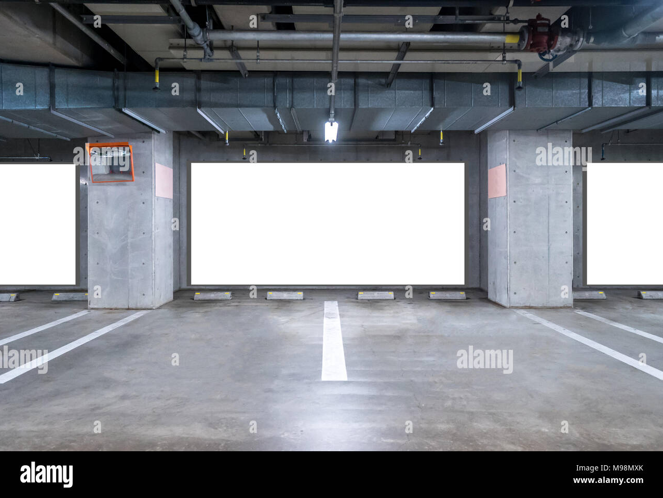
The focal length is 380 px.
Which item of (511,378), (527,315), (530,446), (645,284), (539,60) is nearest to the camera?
(530,446)

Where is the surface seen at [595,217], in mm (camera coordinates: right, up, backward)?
(8108, 979, -11754)

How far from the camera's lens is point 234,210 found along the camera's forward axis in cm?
1198

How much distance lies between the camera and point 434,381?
15.8 ft

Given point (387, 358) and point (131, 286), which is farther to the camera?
point (131, 286)

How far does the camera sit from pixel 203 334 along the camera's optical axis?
706cm

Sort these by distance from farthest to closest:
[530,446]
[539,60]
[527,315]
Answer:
[527,315], [539,60], [530,446]

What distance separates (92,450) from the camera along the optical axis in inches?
130

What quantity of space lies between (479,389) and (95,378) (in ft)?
15.9

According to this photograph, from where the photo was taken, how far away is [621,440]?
3459mm

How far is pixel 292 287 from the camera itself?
1212cm

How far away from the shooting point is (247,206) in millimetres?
12017

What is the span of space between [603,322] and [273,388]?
282 inches

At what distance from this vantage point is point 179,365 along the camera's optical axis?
541cm

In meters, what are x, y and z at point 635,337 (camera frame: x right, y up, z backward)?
(5.39, -1.57, -6.80)

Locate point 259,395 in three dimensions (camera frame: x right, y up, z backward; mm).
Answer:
(-822, -1681, -4391)

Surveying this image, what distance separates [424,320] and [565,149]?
5.53 meters

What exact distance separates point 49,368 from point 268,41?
564 centimetres

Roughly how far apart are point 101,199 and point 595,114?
11029 millimetres

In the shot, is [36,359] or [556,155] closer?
[36,359]

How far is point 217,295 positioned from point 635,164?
1323cm

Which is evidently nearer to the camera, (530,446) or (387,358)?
(530,446)

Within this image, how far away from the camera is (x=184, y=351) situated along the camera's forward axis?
6.08 m
